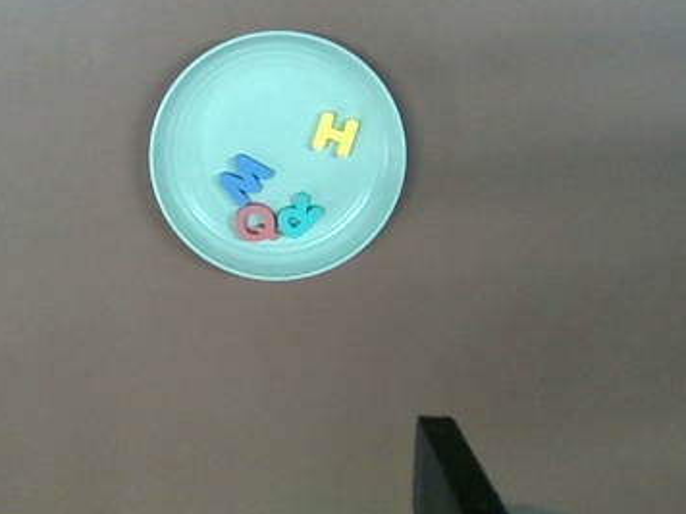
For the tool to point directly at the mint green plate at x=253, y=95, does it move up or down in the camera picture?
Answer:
up
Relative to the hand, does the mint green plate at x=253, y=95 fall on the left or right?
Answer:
right
